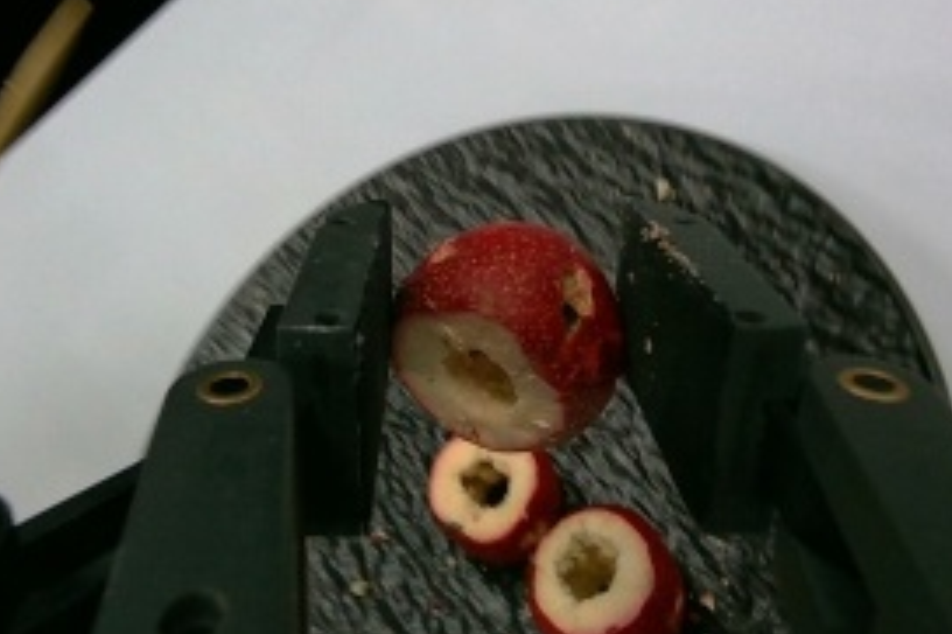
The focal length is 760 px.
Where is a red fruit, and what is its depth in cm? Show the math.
Location: (509, 317)
Edges: (430, 255), (593, 419)
Span in the image = sqrt((593 - 430)**2 + (419 - 255)**2) = 231 px
Physical span ~ 2.8 cm
Depth = focal length * physical span / span in the image = 760 * 2.8 / 231 = 9.2 cm
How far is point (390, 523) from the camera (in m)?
0.196
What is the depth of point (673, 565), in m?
0.148
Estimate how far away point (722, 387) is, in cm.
7.3
